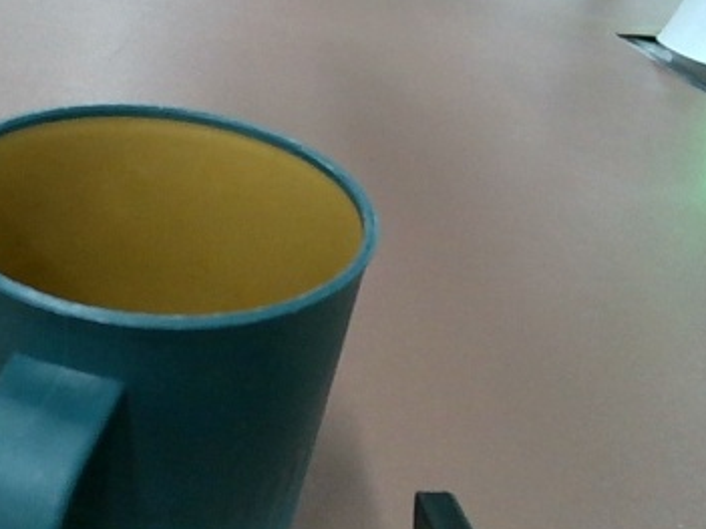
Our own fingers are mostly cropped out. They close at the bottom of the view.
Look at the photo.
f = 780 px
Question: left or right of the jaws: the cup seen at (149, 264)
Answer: left

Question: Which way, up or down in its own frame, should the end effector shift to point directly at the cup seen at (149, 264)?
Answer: Up.

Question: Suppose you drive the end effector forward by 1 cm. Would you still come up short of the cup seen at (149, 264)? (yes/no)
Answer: Yes.

